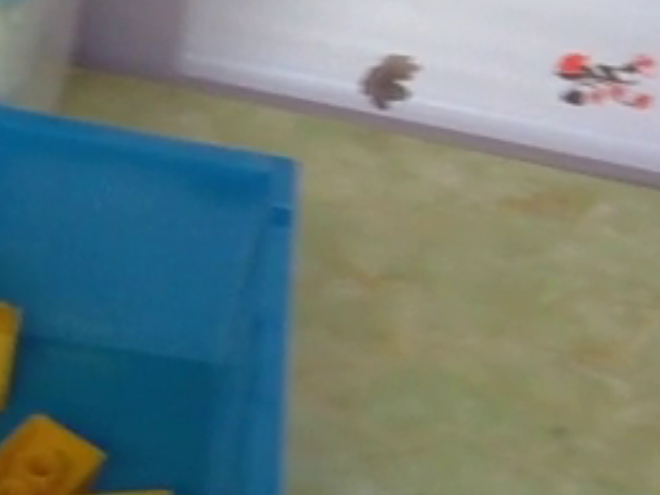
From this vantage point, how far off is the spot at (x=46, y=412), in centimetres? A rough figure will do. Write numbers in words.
forty-one centimetres
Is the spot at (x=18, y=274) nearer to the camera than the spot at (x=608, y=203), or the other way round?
the spot at (x=18, y=274)
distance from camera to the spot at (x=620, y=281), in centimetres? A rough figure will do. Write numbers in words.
fifty-six centimetres
